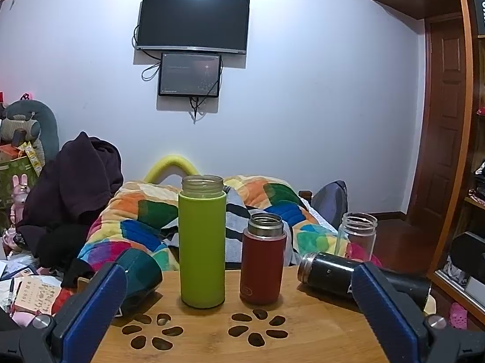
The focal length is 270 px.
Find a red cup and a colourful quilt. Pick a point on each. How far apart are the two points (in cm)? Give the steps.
Red cup: at (262, 259), depth ≈ 34.8 cm
Colourful quilt: at (133, 219), depth ≈ 82.6 cm
Difference in the image plane ≈ 37.3 cm
Depth difference = 82.6 - 34.8 = 47.8 cm
Straight-line distance = sqrt(difference in the image plane^2 + depth difference^2) = sqrt(37.3^2 + 47.8^2) = 60.6 cm
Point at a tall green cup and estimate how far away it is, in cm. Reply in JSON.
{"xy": [202, 241], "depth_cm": 33.1}
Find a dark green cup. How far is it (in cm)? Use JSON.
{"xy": [139, 276], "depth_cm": 32.6}
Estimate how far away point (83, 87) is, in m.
1.544
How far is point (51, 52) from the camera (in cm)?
140.3
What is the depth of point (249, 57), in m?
1.724
